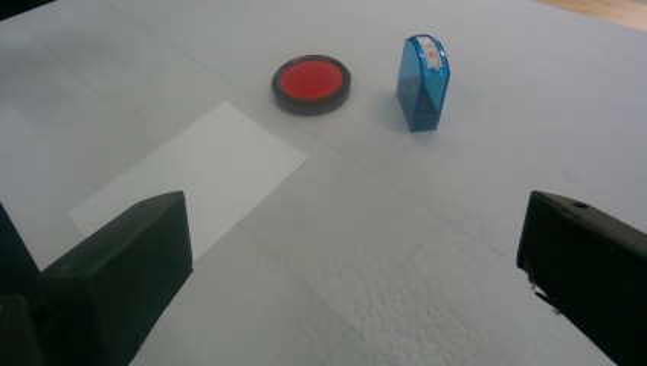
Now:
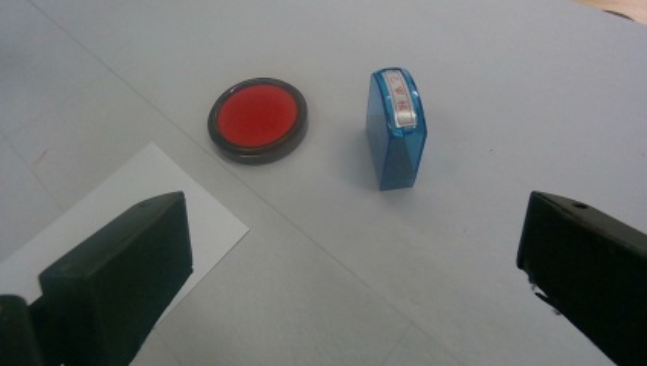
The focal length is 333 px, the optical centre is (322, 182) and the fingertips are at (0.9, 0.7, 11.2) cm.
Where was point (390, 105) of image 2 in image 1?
[423, 58]
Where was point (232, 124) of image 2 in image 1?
[291, 84]
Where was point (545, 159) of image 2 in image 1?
[539, 112]
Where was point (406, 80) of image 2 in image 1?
[434, 42]
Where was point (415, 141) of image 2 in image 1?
[441, 81]
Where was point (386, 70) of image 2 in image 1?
[417, 36]
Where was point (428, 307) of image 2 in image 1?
[453, 206]
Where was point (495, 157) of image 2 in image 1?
[500, 111]
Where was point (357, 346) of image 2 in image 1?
[400, 232]
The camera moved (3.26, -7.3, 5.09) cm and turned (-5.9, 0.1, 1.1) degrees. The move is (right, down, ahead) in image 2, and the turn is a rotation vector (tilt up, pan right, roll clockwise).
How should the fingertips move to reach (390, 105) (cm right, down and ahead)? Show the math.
In image 1: (423, 58)
Lens distortion: small
Without the rotation = (423, 58) rotated by (5.9, -0.1, -1.1) degrees = (424, 15)
Parallax in y = 15 − 105 = -90 px
Pixels from centre = 15 − 182 = -167 px
Depth = (focal length × move down − pixels from centre × move ahead) / parallax = (333 × (-7.3) − (-167) × 5.09) / (-90) = (-2430.9 − (-850.03)) / (-90) = -1580.87 / (-90) = 17.6 cm
Right of the camera = (x − centre x) × depth / focal length = (390 − 322) × 17.6 / 333 = 3.6 cm
Down from the camera = (y − centre y) × depth / focal length = (105 − 182) × 17.6 / 333 = -4.1 cm
From the fingertips = (right, down, depth) − fingertips = (3.6, -4.1, 17.6) − (0.9, 0.7, 11.2) = (2.7, -4.8, 6.4) cm
Between the fingers? no
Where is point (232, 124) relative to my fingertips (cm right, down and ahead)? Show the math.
In image 1: (291, 84)
Lens distortion: small
Without the rotation = (291, 84) rotated by (5.9, -0.1, -1.1) degrees = (287, 46)
Parallax in y = 46 − 124 = -78 px
Pixels from centre = 46 − 182 = -136 px
Depth = (focal length × move down − pixels from centre × move ahead) / parallax = (333 × (-7.3) − (-136) × 5.09) / (-78) = (-2430.9 − (-692.24)) / (-78) = -1738.66 / (-78) = 22.3 cm
Right of the camera = (x − centre x) × depth / focal length = (232 − 322) × 22.3 / 333 = -6.0 cm
Down from the camera = (y − centre y) × depth / focal length = (124 − 182) × 22.3 / 333 = -3.9 cm
From the fingertips = (right, down, depth) − fingertips = (-6.0, -3.9, 22.3) − (0.9, 0.7, 11.2) = (-6.9, -4.6, 11.1) cm
Between the fingers? no
